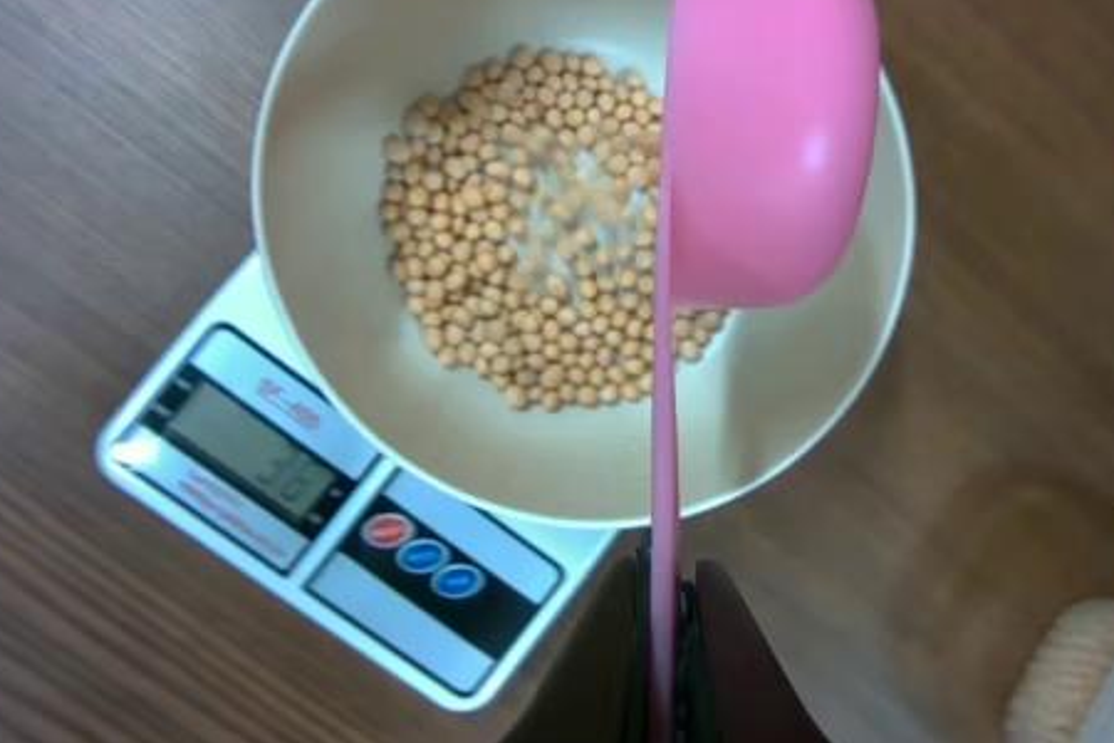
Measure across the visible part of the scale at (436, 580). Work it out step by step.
Physical span: about 15.2 cm
Opposite edges: (166, 355), (536, 640)
Apparent span = sqrt((536 - 166)^2 + (640 - 355)^2) = 467 px
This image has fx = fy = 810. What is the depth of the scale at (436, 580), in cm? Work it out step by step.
Distance = focal length * physical span / apparent span = 810 * 15.2 / 467 = 26.4 cm
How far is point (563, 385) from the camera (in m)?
0.253
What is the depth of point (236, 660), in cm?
26.7
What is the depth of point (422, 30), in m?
0.231
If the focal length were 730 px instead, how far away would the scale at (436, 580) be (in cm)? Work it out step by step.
Distance = focal length * physical span / apparent span = 730 * 15.2 / 467 = 23.8 cm
